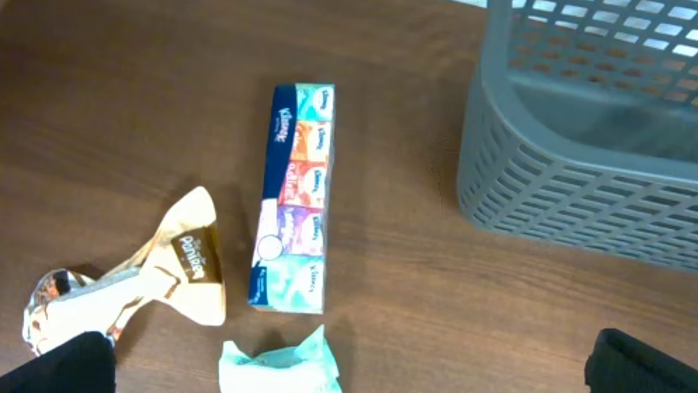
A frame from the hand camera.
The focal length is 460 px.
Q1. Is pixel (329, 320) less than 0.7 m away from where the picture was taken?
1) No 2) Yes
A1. 2)

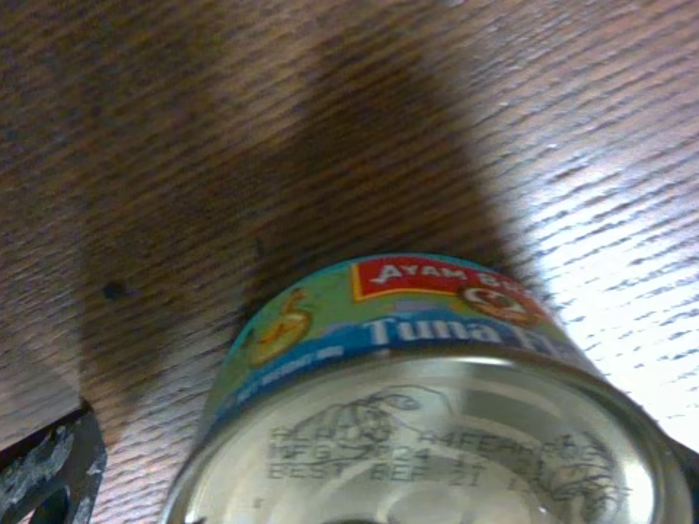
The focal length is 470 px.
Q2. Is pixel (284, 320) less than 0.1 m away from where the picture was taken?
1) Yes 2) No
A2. 1)

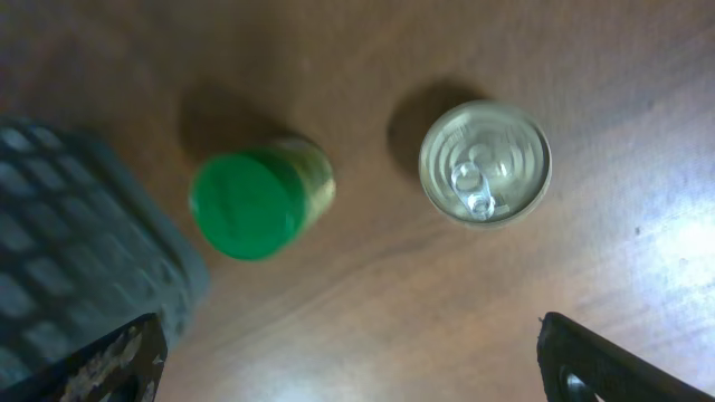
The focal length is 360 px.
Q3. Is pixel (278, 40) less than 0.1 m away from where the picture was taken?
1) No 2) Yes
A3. 1)

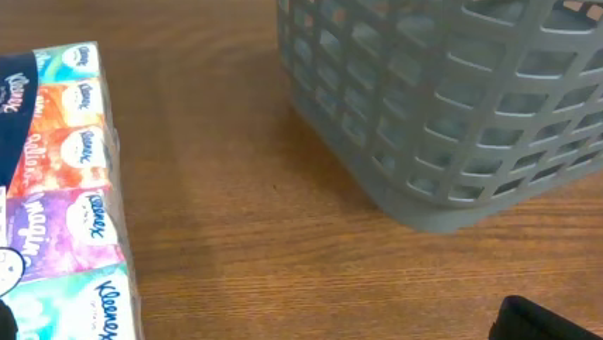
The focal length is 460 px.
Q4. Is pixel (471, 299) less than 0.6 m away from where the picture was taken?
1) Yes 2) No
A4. 1)

